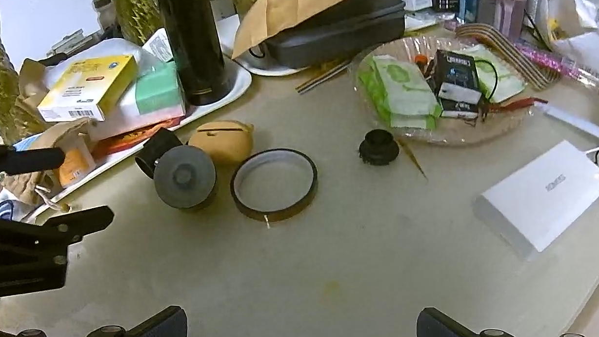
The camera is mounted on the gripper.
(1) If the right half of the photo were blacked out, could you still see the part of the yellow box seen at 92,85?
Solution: yes
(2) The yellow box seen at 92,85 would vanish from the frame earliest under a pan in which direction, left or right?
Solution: right
